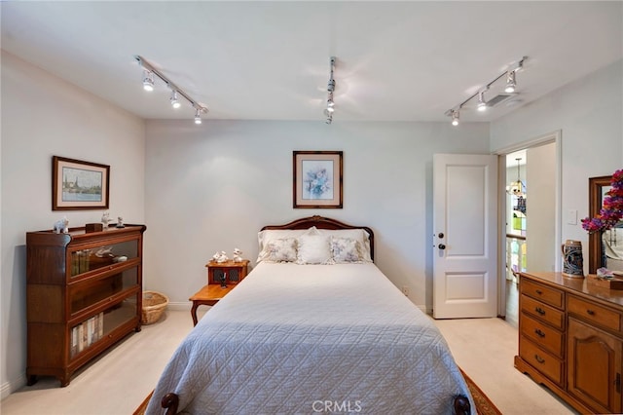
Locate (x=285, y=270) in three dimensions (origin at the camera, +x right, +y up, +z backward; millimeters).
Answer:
(-268, -652, -2672)

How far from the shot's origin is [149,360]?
2.40m

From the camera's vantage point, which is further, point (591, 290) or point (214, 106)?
point (214, 106)

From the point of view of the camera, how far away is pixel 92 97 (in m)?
2.70

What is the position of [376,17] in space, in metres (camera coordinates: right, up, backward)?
(0.39, 1.15, -1.56)

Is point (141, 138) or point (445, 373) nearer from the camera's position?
point (445, 373)

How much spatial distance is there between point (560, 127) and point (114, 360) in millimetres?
4750

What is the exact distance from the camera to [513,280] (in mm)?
5145

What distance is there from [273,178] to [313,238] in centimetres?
101

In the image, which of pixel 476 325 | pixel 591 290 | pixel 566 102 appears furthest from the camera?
pixel 476 325

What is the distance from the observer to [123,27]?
65.4 inches

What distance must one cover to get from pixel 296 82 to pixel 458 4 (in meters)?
1.34

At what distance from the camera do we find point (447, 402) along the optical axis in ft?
4.46

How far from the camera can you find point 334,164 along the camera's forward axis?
3467 mm

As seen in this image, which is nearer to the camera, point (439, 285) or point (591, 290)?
point (591, 290)

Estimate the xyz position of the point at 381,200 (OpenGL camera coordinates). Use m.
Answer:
(0.94, 0.10, -3.48)

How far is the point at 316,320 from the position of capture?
1.54 m

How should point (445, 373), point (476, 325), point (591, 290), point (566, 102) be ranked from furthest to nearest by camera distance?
1. point (476, 325)
2. point (566, 102)
3. point (591, 290)
4. point (445, 373)

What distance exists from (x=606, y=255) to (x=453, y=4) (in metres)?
2.25

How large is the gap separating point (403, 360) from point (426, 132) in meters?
2.98

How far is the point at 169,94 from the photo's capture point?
271 cm

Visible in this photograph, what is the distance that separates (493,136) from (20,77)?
4.93m

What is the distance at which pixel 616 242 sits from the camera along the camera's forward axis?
1.98 m
